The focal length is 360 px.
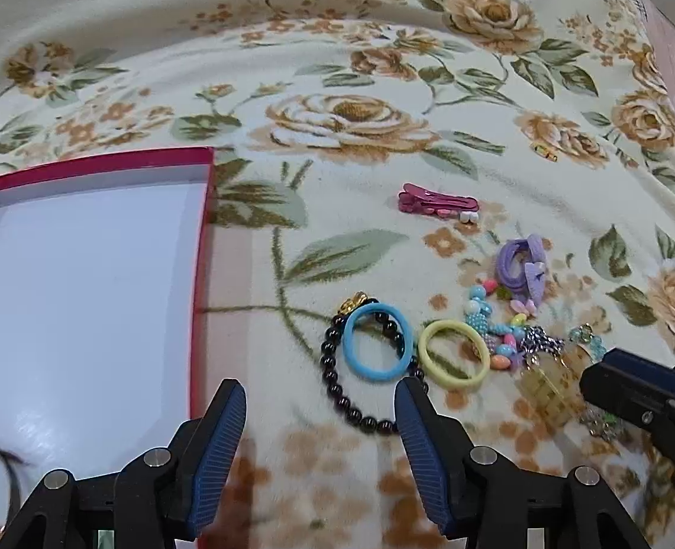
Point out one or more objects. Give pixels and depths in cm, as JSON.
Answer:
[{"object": "red box", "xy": [204, 220], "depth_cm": 18.9}]

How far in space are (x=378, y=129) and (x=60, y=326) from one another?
280mm

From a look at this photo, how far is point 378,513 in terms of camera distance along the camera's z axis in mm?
129

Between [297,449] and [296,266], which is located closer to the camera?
[297,449]

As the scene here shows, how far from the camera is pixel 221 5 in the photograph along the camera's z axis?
0.36 m

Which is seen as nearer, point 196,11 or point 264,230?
point 264,230

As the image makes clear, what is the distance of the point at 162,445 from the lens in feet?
0.46

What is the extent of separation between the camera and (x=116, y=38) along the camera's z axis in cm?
32.7

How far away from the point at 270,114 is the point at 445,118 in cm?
17.2

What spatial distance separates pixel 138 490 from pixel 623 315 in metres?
0.29

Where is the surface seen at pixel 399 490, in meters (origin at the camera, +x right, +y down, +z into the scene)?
(0.028, 0.092, 0.135)

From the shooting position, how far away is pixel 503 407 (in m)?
0.16

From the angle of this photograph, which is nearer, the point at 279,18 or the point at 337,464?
the point at 337,464

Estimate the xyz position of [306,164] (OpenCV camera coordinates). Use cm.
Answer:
(-2.3, -8.2, 26.4)

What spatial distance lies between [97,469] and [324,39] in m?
0.49

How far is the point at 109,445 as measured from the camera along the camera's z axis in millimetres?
133

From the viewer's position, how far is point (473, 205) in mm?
247

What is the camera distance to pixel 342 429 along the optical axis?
153mm
